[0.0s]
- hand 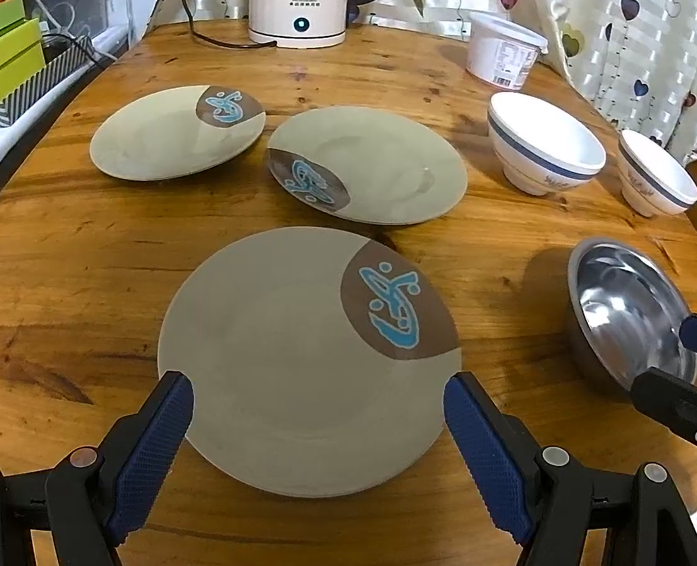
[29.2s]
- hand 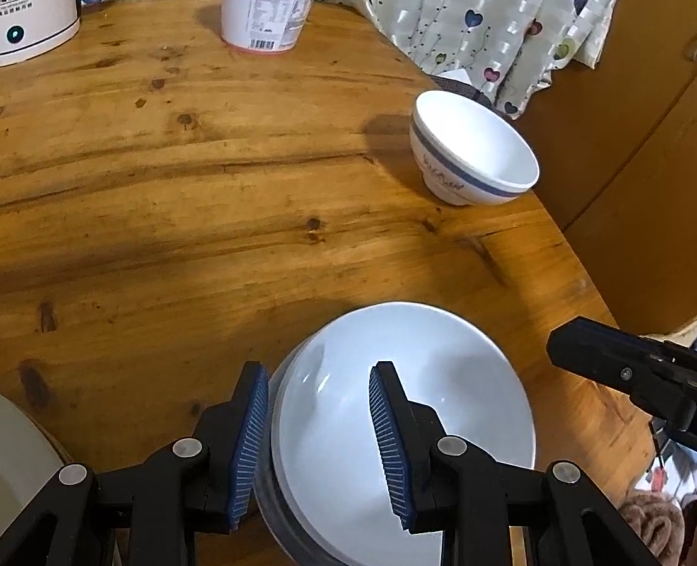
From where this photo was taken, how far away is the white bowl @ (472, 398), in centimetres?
16.5cm
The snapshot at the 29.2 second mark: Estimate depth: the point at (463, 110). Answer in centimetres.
30.5cm
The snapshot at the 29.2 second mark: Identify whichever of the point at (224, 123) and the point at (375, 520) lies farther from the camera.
The point at (224, 123)
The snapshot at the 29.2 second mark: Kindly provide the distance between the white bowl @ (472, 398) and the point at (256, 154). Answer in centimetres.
22.3cm
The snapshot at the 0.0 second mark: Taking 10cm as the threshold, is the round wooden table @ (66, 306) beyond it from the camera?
Yes
